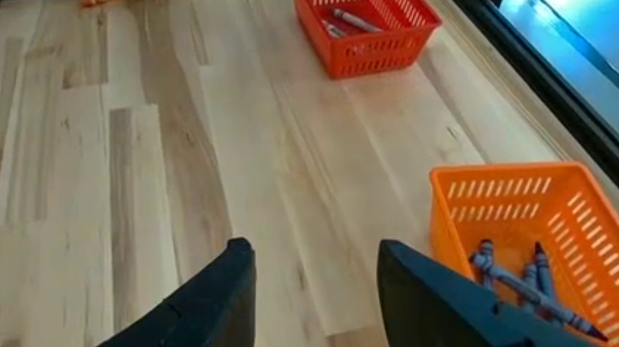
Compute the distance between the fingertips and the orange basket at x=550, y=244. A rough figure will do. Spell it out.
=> Twelve inches.
